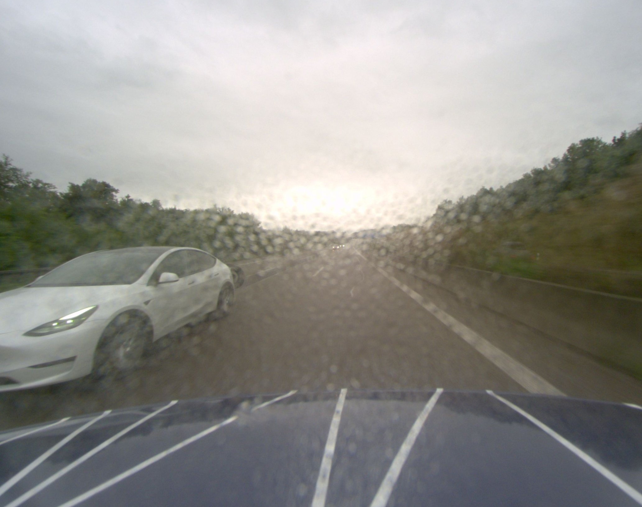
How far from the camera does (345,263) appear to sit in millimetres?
23670

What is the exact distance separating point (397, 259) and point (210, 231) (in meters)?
24.5

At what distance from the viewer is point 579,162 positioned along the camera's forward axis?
52.9 meters

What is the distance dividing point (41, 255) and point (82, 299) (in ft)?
57.3

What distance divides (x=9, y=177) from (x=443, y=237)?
82637mm

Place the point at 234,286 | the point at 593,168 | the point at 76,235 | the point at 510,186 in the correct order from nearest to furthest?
the point at 234,286 → the point at 76,235 → the point at 593,168 → the point at 510,186

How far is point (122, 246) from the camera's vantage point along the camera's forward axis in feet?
68.3

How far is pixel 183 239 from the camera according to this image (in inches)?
1173

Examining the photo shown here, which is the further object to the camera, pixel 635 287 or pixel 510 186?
pixel 510 186

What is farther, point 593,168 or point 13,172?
point 13,172

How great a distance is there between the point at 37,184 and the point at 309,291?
87.5 m

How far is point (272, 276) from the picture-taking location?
51.2 ft

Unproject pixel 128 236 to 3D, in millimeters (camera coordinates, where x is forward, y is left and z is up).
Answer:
(22798, 14429, 1302)

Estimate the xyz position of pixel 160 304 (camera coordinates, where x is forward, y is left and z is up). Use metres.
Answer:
(4.41, 2.33, -0.74)

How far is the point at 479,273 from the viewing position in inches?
278

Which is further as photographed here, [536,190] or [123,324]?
[536,190]

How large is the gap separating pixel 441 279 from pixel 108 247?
2169 cm

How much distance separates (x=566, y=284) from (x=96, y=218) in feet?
183

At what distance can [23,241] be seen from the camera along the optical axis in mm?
17699

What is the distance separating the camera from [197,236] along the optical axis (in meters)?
33.3

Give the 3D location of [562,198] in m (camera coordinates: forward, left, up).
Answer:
(57.31, -53.04, 12.10)

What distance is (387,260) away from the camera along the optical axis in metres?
21.8

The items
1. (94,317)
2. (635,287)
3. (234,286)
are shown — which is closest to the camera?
(94,317)
